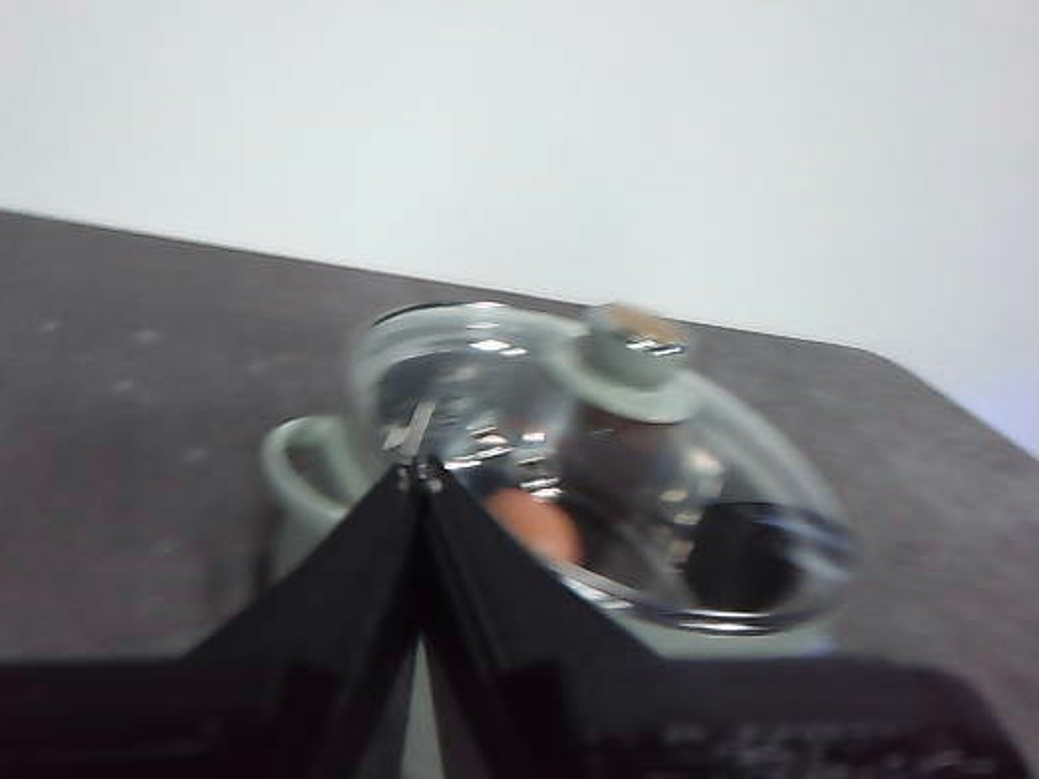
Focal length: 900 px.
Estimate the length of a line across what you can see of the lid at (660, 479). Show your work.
Real size ≈ 23.3 cm
Opposite edges: (398, 312), (837, 591)
Apparent size = sqrt((837 - 398)^2 + (591 - 312)^2) = 520 px
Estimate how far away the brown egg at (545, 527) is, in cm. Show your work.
Real size ≈ 4.8 cm
Opposite edges: (500, 490), (581, 558)
Apparent size = sqrt((581 - 500)^2 + (558 - 490)^2) = 106 px
Distance = focal length * real size / apparent size = 900 * 4.8 / 106 = 40.8 cm
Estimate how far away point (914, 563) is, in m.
0.69
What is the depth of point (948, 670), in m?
0.57
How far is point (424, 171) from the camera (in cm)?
88.7
